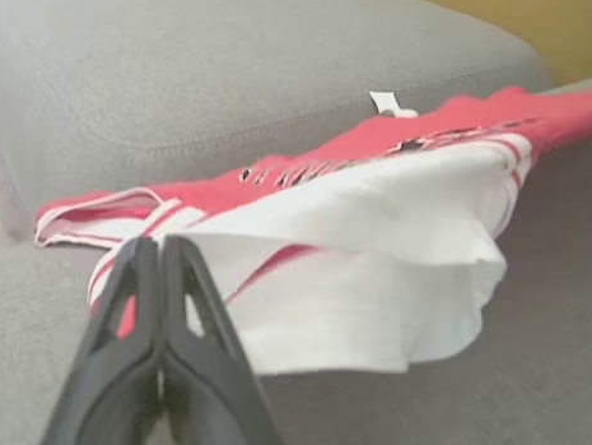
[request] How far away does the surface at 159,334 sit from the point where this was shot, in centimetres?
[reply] 8.2 centimetres.
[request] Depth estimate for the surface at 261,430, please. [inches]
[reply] 2.7 inches.
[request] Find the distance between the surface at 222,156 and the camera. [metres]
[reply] 0.544 metres.
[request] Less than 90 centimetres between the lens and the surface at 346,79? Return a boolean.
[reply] True
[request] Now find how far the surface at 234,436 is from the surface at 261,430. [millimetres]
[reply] 3 millimetres.
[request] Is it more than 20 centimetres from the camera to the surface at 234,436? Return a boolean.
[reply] False
